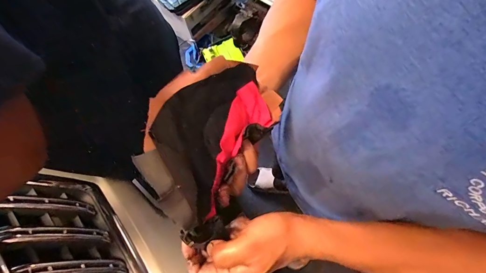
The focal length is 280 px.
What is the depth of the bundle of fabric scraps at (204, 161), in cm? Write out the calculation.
Endpoints: (255, 66), (182, 241)
True span ≈ 18.7 cm
Span in pixels = sqrt((255 - 182)^2 + (241 - 66)^2) = 190 px
Distance from the camera = focal length * true span / span in pixels = 280 * 18.7 / 190 = 27.6 cm
